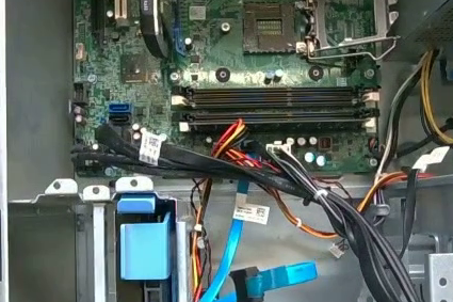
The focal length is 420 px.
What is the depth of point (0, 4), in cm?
18.8
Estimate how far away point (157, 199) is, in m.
0.200
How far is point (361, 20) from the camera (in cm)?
34.0
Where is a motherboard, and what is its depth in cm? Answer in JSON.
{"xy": [205, 32], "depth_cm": 34.1}
